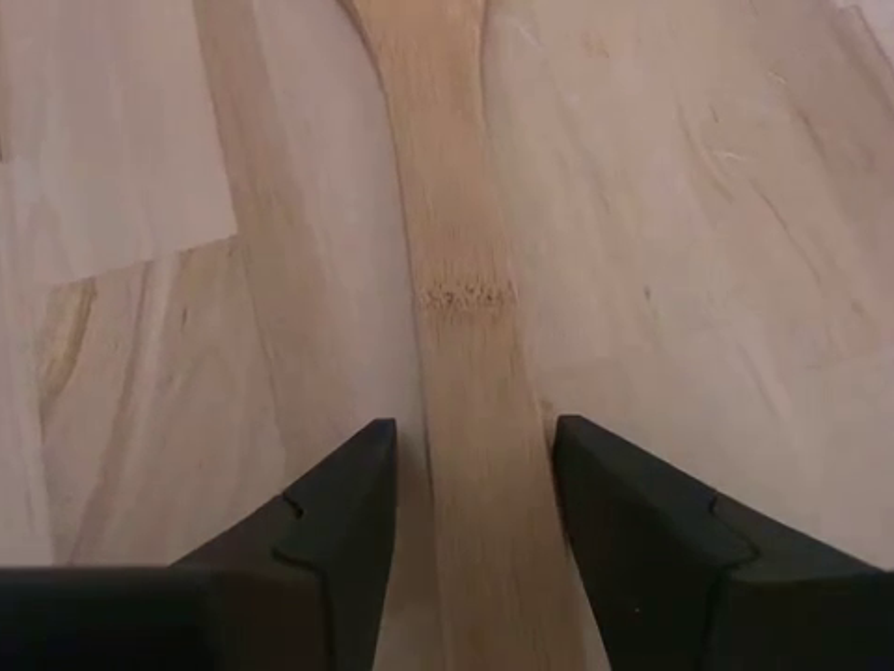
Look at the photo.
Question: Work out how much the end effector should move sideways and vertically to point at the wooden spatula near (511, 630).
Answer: 0.3 cm to the right; 2.5 cm down

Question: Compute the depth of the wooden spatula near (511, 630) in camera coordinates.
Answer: around 10.0 cm

